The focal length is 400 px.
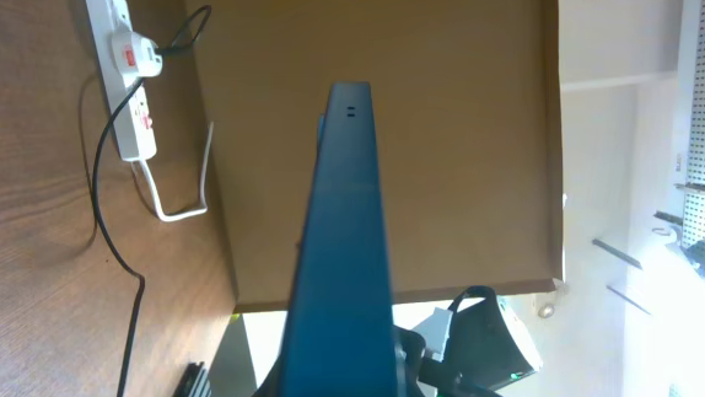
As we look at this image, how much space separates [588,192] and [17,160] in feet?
9.568

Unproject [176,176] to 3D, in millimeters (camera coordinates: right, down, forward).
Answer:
(-292, -37, 656)

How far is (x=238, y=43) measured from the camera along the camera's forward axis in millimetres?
839

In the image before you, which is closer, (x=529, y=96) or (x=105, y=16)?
(x=105, y=16)

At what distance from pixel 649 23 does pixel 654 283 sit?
144.4 cm

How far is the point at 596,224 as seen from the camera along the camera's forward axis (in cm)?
265.5

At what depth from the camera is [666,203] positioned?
2.149 m

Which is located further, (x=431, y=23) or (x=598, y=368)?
(x=598, y=368)

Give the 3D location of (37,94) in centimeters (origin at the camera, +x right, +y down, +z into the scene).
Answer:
(-28.7, -9.5, 35.6)

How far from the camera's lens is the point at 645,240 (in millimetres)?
2456

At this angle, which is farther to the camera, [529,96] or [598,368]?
[598,368]

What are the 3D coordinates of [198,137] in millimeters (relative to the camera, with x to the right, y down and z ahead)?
(-310, -124, 797)

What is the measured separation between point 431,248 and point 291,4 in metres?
0.621

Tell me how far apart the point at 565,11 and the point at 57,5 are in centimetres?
226.6

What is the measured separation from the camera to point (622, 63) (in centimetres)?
207.5

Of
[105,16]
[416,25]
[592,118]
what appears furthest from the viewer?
[592,118]

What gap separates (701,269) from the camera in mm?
1943

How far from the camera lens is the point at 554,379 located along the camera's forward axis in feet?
9.622

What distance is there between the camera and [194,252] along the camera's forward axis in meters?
0.703

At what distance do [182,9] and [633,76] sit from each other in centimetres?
225.9

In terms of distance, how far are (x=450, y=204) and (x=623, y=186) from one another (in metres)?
2.270

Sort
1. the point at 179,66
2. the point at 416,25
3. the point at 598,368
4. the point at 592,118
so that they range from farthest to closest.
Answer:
the point at 598,368 → the point at 592,118 → the point at 416,25 → the point at 179,66

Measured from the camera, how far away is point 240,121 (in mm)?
874
